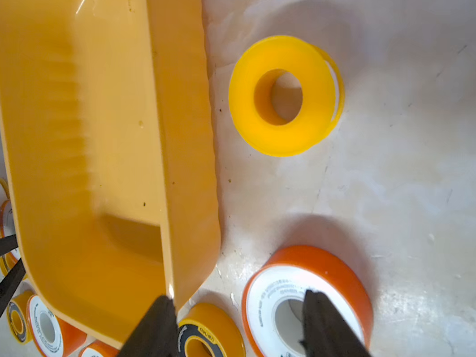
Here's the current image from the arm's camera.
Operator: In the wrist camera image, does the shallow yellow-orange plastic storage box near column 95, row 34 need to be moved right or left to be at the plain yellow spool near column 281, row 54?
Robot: Right.
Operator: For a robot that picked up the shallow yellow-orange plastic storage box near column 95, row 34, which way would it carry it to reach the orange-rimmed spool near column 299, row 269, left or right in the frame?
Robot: Right.
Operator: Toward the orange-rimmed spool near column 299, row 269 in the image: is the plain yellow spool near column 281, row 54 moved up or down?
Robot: Down.
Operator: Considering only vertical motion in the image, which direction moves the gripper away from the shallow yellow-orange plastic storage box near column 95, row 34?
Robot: Down.
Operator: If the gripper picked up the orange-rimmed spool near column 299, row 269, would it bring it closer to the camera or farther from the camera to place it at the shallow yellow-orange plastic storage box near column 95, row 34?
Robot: Farther.
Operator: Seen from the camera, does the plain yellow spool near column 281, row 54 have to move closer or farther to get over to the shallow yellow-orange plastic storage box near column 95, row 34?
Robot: Farther.
